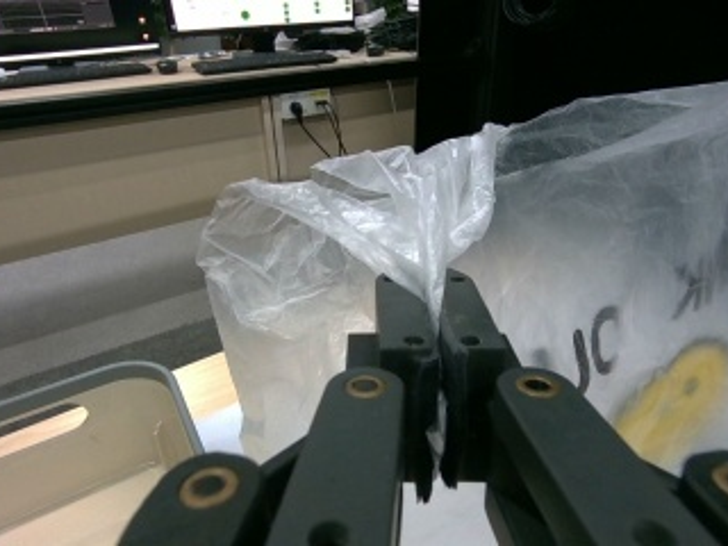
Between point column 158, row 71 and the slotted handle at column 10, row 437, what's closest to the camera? the slotted handle at column 10, row 437
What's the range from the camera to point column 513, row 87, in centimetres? 130.6 centimetres
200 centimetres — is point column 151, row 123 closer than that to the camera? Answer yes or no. yes
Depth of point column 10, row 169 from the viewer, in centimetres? 133.1 centimetres
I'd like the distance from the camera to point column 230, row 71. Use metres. 1.456 metres
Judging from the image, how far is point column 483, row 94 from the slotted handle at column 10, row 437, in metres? 1.330 metres
